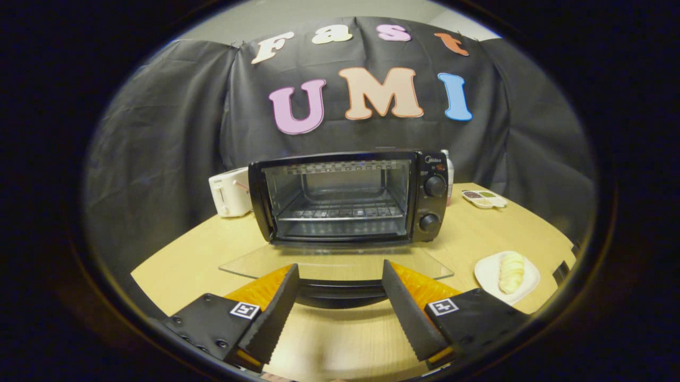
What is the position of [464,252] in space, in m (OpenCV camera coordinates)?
(0.240, 0.126, 0.271)

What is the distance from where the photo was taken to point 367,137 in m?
0.710

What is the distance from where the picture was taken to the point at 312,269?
28.4cm

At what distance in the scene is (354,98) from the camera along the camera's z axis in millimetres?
640

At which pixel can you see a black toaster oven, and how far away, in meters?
[345,197], 0.476 meters

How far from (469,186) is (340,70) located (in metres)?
0.863

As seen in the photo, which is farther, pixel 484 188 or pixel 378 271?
pixel 484 188

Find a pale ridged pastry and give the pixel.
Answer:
(511, 271)

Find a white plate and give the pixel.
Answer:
(488, 277)

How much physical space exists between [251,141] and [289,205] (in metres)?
0.627

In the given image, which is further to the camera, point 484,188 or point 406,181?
point 484,188

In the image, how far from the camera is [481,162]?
0.694 metres

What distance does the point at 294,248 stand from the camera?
13.11 inches

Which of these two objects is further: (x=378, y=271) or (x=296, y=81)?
(x=296, y=81)

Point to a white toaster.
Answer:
[229, 195]

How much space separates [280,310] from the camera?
8.0cm

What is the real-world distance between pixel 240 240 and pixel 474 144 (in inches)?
42.06

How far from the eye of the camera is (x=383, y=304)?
197 mm

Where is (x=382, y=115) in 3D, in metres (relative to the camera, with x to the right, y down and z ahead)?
(0.166, -0.409, 0.664)

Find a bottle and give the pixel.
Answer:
[450, 175]

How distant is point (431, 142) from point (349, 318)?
804 mm

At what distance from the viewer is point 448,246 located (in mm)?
301
